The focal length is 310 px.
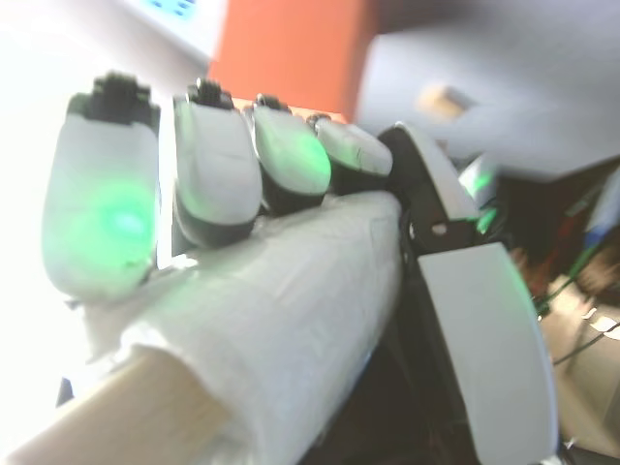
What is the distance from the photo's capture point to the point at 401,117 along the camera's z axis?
1.485 ft
